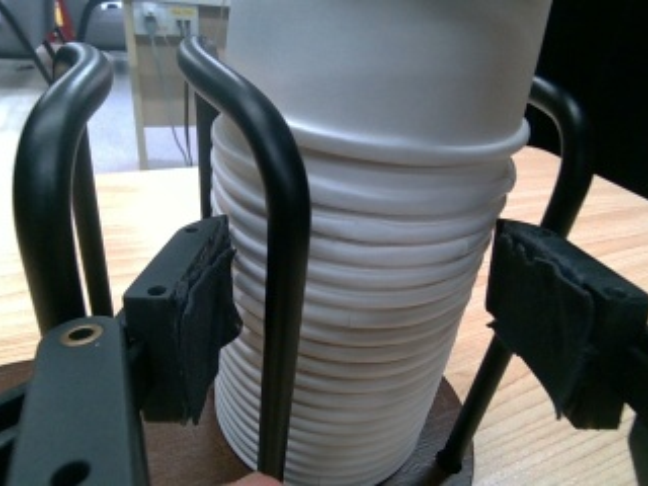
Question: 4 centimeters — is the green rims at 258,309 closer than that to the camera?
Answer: no green rims in this image

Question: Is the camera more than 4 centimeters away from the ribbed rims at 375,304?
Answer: yes

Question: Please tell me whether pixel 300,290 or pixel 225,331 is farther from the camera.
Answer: pixel 225,331

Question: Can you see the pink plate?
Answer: no

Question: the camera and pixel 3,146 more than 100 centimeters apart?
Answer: yes

